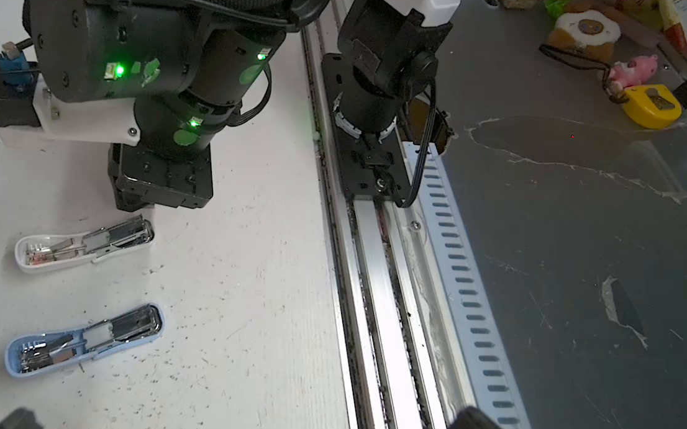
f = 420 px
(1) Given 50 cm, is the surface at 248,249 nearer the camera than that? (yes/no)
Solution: yes
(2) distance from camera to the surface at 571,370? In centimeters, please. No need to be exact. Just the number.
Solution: 43
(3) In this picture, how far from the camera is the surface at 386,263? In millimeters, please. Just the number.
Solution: 421
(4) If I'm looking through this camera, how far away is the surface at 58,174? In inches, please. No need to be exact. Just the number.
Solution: 14
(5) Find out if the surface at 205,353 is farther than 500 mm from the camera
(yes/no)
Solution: no
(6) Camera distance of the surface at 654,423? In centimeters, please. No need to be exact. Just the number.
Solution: 43
